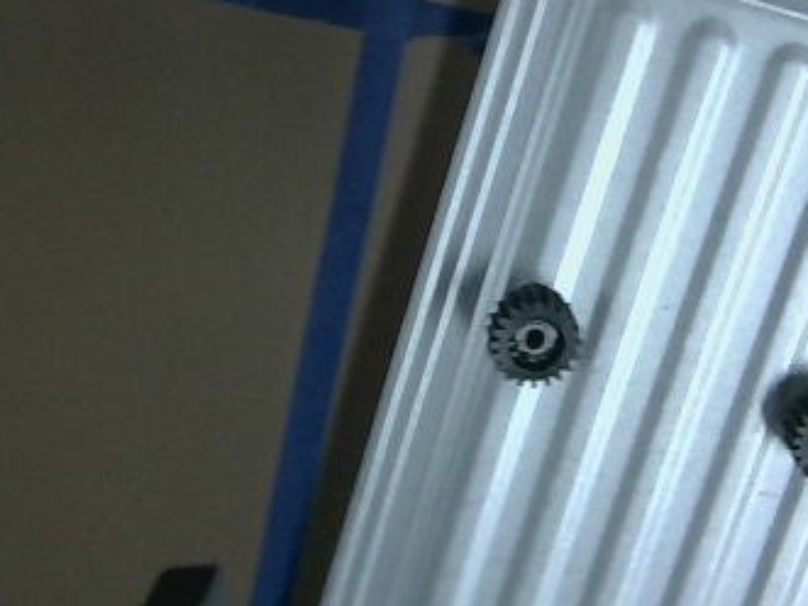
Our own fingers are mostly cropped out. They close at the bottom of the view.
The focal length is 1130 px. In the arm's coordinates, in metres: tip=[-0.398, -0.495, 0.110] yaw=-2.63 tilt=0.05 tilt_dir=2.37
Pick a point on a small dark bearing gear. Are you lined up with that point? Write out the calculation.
Small dark bearing gear: at (535, 338)
Going straight down, the gripper lands at: (526, 372)
Gap right in the picture ≈ 0.003 m
Gap up in the picture ≈ 0.007 m
Picture right, in the arm's axes = (cos(yaw), sin(yaw)) = (cos(-2.63), sin(-2.63)) = (-0.872, -0.490)
Picture up, in the arm's axes = (-sin(yaw), cos(yaw)) = (0.490, -0.872)
Move = gap right × picture right + gap up × picture up = 0.003 × (-0.872, -0.490) + 0.007 × (0.490, -0.872) = (0.001, -0.008) m
Target = tip + move = (-0.398, -0.495) + (0.001, -0.008) = (-0.397, -0.503) m
Distance to move = √(0.001² + (-0.008)²) = 0.008 m
Lined up (within 0.02 m)? 0.008 < 0.02, so yes
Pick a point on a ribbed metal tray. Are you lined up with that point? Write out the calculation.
Ribbed metal tray: at (784, 142)
Going straight down, the gripper lands at: (526, 372)
Gap right in the picture ≈ 0.062 m
Gap up in the picture ≈ 0.051 m
Picture right, in the arm's axes = (cos(yaw), sin(yaw)) = (cos(-2.63), sin(-2.63)) = (-0.872, -0.490)
Picture up, in the arm's axes = (-sin(yaw), cos(yaw)) = (0.490, -0.872)
Move = gap right × picture right + gap up × picture up = 0.062 × (-0.872, -0.490) + 0.051 × (0.490, -0.872) = (-0.029, -0.075) m
Target = tip + move = (-0.398, -0.495) + (-0.029, -0.075) = (-0.427, -0.570) m
Distance to move = √((-0.029)² + (-0.075)²) = 0.080 m
Lined up (within 0.02 m)? 0.080 ≥ 0.02, so no
